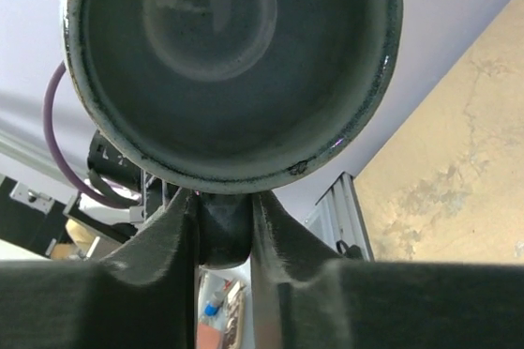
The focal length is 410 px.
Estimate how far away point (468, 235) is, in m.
0.46
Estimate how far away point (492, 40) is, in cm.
58.4
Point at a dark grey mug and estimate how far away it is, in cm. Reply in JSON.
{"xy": [232, 8], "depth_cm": 12.1}
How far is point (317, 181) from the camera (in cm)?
82.4
